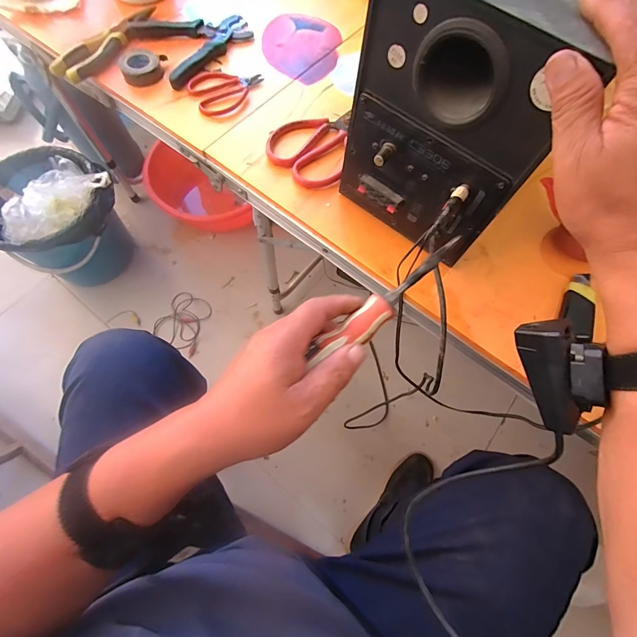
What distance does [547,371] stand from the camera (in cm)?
21.7

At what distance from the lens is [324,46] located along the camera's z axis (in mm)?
514

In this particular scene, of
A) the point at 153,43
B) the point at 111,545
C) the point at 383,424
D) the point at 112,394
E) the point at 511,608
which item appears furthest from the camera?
the point at 383,424

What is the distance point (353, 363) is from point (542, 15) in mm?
236

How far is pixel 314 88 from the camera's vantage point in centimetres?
47.3

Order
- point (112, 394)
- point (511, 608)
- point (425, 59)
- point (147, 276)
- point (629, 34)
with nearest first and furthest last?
point (629, 34) < point (425, 59) < point (511, 608) < point (112, 394) < point (147, 276)

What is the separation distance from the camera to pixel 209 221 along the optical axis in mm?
1002

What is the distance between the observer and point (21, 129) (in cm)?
109.2

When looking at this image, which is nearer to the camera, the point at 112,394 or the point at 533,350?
the point at 533,350

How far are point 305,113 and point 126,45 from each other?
0.930ft

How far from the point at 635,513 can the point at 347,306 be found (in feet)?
0.655

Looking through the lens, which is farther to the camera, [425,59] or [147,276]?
[147,276]

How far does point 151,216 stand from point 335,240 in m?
0.880

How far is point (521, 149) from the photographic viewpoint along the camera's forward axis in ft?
0.816

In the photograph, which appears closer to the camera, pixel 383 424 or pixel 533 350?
pixel 533 350

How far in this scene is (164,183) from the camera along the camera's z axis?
3.203 ft

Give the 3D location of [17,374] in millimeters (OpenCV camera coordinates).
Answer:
(-864, 160, 971)

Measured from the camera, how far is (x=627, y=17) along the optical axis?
17.5cm

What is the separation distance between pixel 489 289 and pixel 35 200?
90.9 centimetres

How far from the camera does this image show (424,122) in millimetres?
276

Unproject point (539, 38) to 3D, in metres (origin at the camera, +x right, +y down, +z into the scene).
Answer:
(0.128, -0.162, 0.195)

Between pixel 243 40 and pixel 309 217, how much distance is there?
0.325 m

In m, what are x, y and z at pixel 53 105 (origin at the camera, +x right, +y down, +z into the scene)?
(-0.629, -0.504, 0.801)
